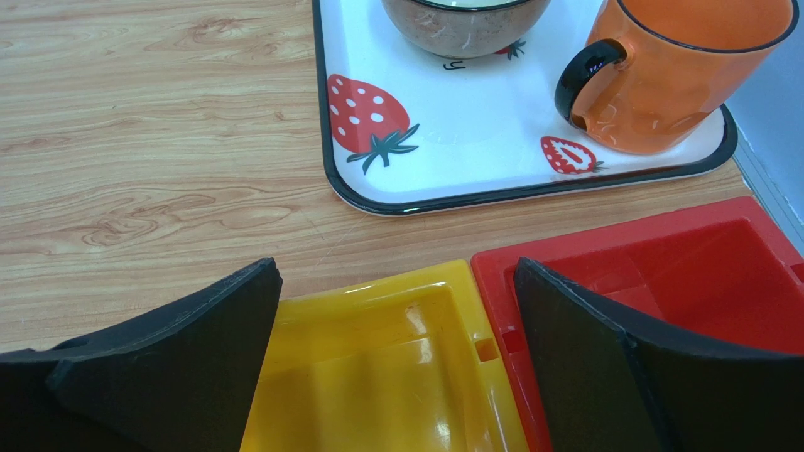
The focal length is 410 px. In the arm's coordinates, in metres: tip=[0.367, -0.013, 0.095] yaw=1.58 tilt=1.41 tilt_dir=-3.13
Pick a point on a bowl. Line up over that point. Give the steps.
Bowl: at (461, 29)
Spot straight below the gripper: (395, 274)
Error right in the picture: about 0.042 m
Error up in the picture: about 0.174 m
Picture right, in the arm's axes = (cos(yaw), sin(yaw)) = (cos(1.58), sin(1.58)) = (-0.009, 1.000)
Picture up, in the arm's axes = (-sin(yaw), cos(yaw)) = (-1.000, -0.009)
Move = error right * picture right + error up * picture up = 0.042 * (-0.009, 1.000) + 0.174 * (-1.000, -0.009) = (-0.174, 0.040) m
New position = tip + move = (0.367, -0.013) + (-0.174, 0.040) = (0.193, 0.027) m
Distance to move = sqrt((-0.174)^2 + 0.040^2) = 0.179 m
Already lined up (within 0.02 m)? 0.179 >= 0.02, so no
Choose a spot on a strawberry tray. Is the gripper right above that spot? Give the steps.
Strawberry tray: at (448, 135)
Spot straight below the gripper: (395, 274)
Error right in the picture: about 0.033 m
Error up in the picture: about 0.132 m
Picture right, in the arm's axes = (cos(yaw), sin(yaw)) = (cos(1.58), sin(1.58)) = (-0.009, 1.000)
Picture up, in the arm's axes = (-sin(yaw), cos(yaw)) = (-1.000, -0.009)
Move = error right * picture right + error up * picture up = 0.033 * (-0.009, 1.000) + 0.132 * (-1.000, -0.009) = (-0.132, 0.032) m
New position = tip + move = (0.367, -0.013) + (-0.132, 0.032) = (0.235, 0.019) m
Distance to move = sqrt((-0.132)^2 + 0.032^2) = 0.136 m
Lined up (within 0.02 m)? 0.136 >= 0.02, so no
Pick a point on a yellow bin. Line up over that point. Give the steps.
Yellow bin: at (384, 380)
Spot straight below the gripper: (395, 274)
Error right in the picture: about -0.009 m
Error up in the picture: about -0.025 m
Picture right, in the arm's axes = (cos(yaw), sin(yaw)) = (cos(1.58), sin(1.58)) = (-0.009, 1.000)
Picture up, in the arm's axes = (-sin(yaw), cos(yaw)) = (-1.000, -0.009)
Move = error right * picture right + error up * picture up = -0.009 * (-0.009, 1.000) + (-0.025) * (-1.000, -0.009) = (0.025, -0.009) m
New position = tip + move = (0.367, -0.013) + (0.025, -0.009) = (0.392, -0.022) m
Distance to move = sqrt(0.025^2 + (-0.009)^2) = 0.027 m
Already lined up (within 0.02 m)? 0.027 >= 0.02, so no
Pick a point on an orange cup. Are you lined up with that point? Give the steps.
Orange cup: at (674, 52)
Spot straight below the gripper: (395, 274)
Error right in the picture: about 0.135 m
Error up in the picture: about 0.109 m
Picture right, in the arm's axes = (cos(yaw), sin(yaw)) = (cos(1.58), sin(1.58)) = (-0.009, 1.000)
Picture up, in the arm's axes = (-sin(yaw), cos(yaw)) = (-1.000, -0.009)
Move = error right * picture right + error up * picture up = 0.135 * (-0.009, 1.000) + 0.109 * (-1.000, -0.009) = (-0.110, 0.134) m
New position = tip + move = (0.367, -0.013) + (-0.110, 0.134) = (0.257, 0.121) m
Distance to move = sqrt((-0.110)^2 + 0.134^2) = 0.173 m
Lined up (within 0.02 m)? 0.173 >= 0.02, so no
